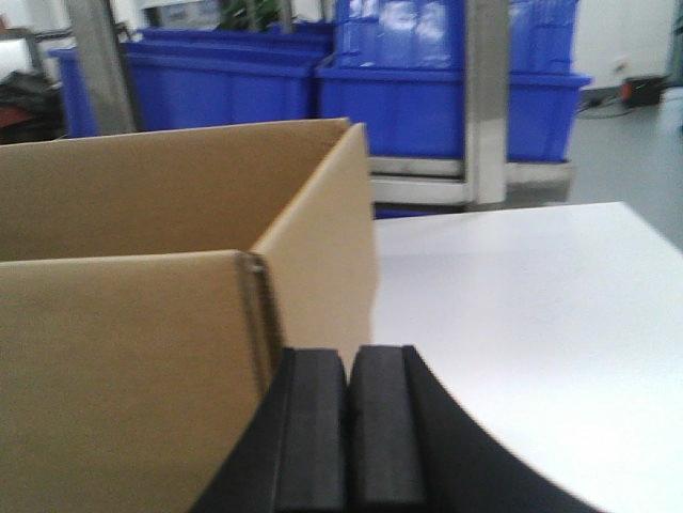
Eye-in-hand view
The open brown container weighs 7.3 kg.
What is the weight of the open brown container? 7.3 kg
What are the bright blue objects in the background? Plastic storage bins
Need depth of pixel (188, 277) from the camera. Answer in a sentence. The camera is 17.9 cm from pixel (188, 277).
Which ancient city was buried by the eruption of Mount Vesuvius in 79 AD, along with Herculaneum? Pompeii
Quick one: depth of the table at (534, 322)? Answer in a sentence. I'd say 57.6 cm.
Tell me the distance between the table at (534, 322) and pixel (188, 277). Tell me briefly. Roughly 48.1 cm in a straight line.
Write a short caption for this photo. Robot gripper beside an open cardboard box
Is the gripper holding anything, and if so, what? No, nothing
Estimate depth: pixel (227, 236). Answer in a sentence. That's 45.6 cm.
